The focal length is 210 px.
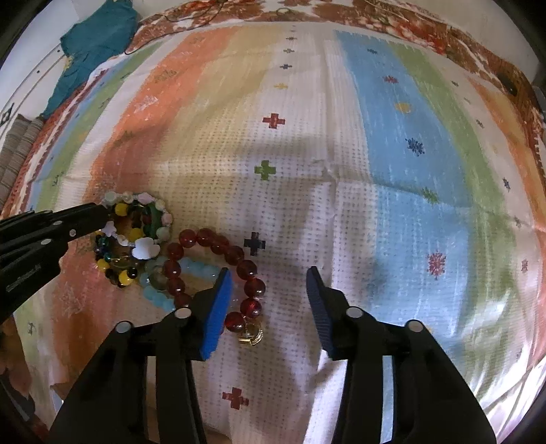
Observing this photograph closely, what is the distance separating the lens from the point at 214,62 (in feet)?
0.768

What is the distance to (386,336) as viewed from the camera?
66mm

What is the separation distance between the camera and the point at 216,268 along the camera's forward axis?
137 mm

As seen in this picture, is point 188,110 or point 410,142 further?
point 188,110

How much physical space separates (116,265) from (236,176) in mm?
130

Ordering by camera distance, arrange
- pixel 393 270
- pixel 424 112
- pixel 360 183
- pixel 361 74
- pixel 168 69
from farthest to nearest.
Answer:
pixel 168 69 → pixel 361 74 → pixel 424 112 → pixel 360 183 → pixel 393 270

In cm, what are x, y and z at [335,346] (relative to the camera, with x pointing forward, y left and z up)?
(6.5, -2.3, -4.5)

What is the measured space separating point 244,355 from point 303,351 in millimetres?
39

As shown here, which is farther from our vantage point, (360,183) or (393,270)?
(360,183)

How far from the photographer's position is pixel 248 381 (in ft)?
0.362

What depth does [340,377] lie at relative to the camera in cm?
10.5

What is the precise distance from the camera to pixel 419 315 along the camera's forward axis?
0.114 metres

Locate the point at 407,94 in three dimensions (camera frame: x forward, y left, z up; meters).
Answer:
(0.190, -0.174, 0.166)

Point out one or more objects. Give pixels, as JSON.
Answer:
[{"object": "small gold ring", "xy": [250, 336]}, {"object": "red bracelet", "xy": [246, 269]}]

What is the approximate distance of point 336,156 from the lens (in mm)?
157

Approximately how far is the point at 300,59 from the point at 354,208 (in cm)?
22.4

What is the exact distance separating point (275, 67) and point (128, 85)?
0.271 m

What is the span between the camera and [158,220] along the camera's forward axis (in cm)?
15.2
